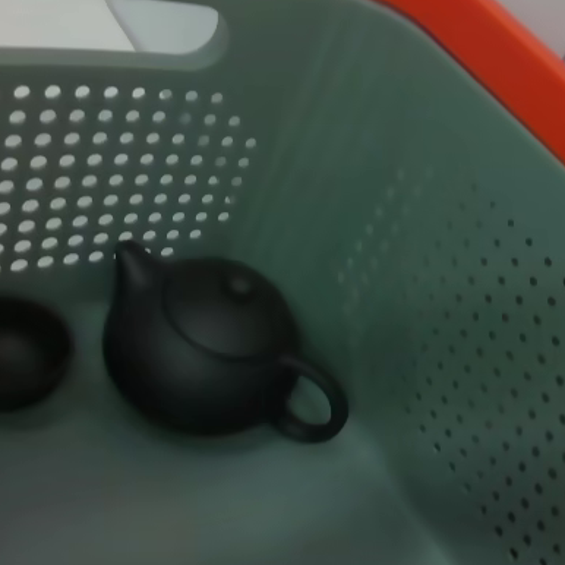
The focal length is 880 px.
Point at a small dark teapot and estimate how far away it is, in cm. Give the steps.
Position in the image: (201, 334)
Opposite edges: (105, 326), (319, 368)
Size in the image = √((319 − 105)² + (368 − 326)²) = 218 px
Physical size ≈ 8.9 cm
Depth = focal length × physical size ÷ size in the image = 880 × 8.9 ÷ 218 = 35.9 cm
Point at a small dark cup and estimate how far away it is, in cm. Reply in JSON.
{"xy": [2, 347], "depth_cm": 33.6}
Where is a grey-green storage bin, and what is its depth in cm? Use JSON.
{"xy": [562, 407], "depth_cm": 32.2}
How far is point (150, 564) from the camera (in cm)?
32.2
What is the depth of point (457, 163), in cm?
34.3
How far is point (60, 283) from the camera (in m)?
0.372
